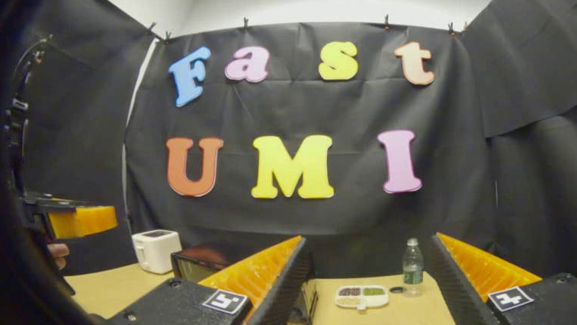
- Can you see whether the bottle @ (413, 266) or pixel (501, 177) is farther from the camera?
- Pixel (501, 177).
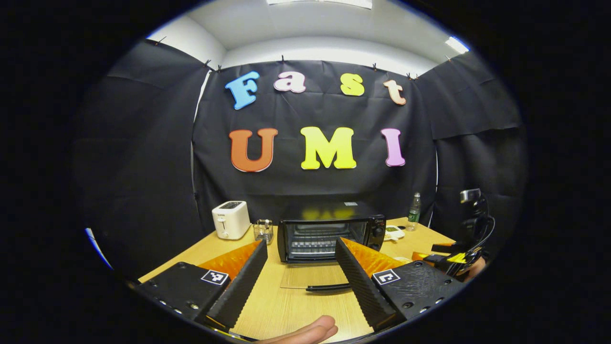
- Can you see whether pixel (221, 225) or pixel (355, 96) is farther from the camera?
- Pixel (355, 96).
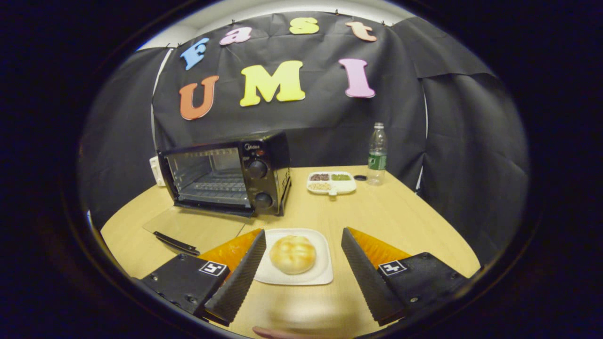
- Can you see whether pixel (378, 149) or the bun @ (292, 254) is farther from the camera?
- Pixel (378, 149).
